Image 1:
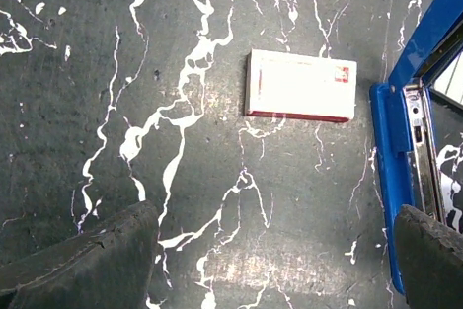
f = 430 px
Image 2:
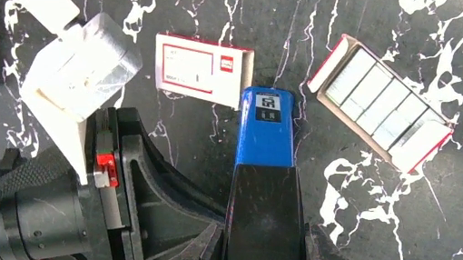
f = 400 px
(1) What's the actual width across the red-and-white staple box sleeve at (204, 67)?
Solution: 3.7 centimeters.
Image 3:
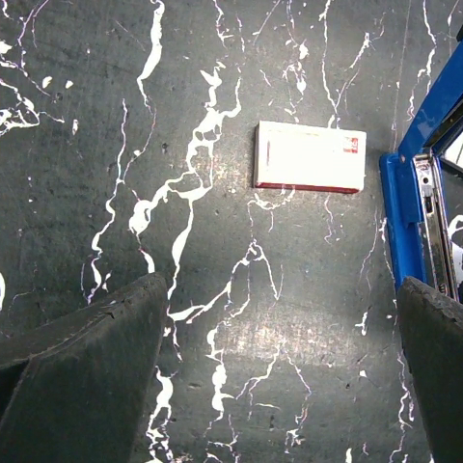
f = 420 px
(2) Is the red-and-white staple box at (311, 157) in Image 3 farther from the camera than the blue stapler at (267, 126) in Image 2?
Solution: Yes.
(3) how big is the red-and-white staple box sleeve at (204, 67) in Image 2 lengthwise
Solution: 7.0 centimeters.
